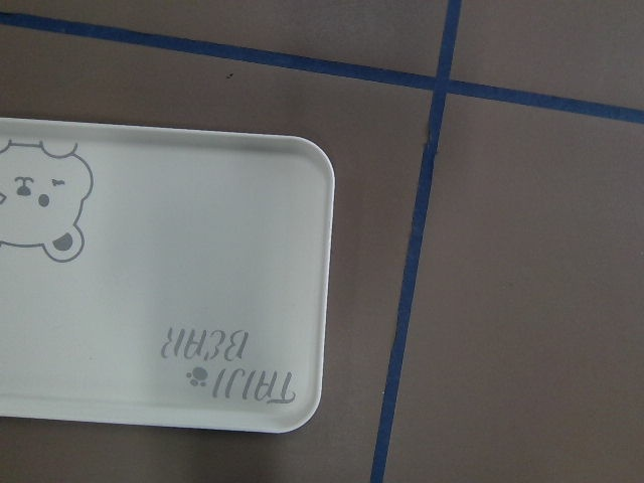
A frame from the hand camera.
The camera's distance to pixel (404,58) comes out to 354 millimeters.
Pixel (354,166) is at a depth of 356 millimeters.
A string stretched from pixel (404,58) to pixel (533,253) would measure 180 millimeters.
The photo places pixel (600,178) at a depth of 360 millimeters.
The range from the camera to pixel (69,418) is 355 millimeters.
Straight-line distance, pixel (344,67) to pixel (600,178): 215 millimeters.
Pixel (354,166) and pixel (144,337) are 209 millimeters apart.
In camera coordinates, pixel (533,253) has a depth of 362 millimeters.
